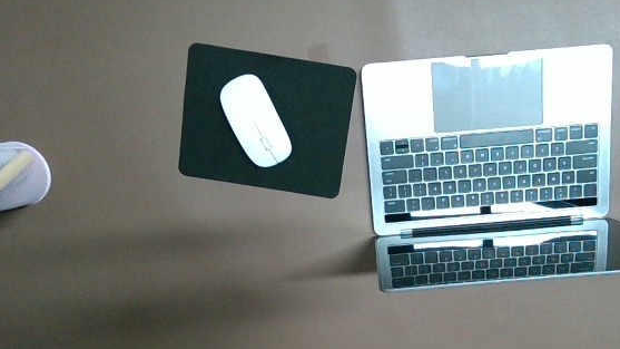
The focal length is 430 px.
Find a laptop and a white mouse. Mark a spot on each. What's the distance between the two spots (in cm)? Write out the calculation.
Laptop: at (488, 146), depth ≈ 53.5 cm
White mouse: at (251, 113), depth ≈ 51.1 cm
Gap across the image ≈ 29.1 cm
Depth gap = 53.5 - 51.1 = 2.4 cm
Distance = √(gap across the image² + depth gap²) = √(29.1² + 2.4²) = 29.2 cm
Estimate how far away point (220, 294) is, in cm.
57.5
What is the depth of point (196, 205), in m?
0.554
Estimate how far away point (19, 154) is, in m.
0.515
